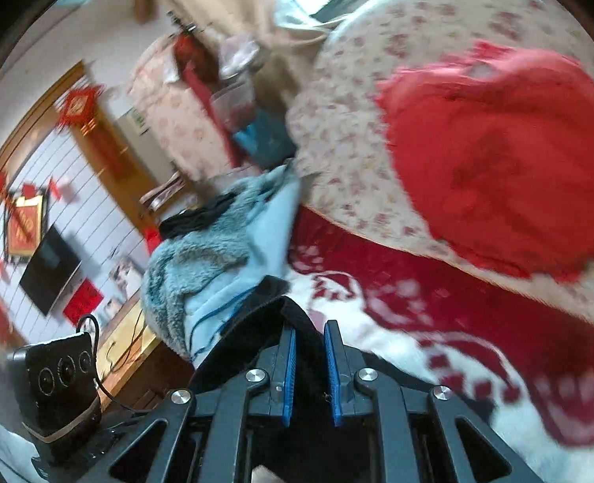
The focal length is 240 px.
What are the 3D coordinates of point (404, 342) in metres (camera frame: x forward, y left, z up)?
(0.230, -0.117, -0.108)

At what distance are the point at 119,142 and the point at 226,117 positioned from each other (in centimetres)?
131.9

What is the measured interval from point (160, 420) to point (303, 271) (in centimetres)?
44.6

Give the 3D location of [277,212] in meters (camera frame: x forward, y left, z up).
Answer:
(0.565, 0.046, 0.069)

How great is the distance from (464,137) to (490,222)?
0.11 metres

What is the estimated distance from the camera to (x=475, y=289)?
0.23 metres

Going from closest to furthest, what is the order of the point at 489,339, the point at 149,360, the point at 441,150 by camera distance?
the point at 489,339 → the point at 441,150 → the point at 149,360

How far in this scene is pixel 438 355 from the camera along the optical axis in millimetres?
193

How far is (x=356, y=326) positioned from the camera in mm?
283

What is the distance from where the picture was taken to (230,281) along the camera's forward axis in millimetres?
497

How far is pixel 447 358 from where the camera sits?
18.5 cm

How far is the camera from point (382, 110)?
14.32 inches

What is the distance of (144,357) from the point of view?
584mm

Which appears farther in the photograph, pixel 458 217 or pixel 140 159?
pixel 140 159

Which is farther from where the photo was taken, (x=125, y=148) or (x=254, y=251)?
(x=125, y=148)

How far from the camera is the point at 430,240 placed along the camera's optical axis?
414mm

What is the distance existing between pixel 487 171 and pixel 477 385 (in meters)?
0.23

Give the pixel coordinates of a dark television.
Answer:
(51,270)
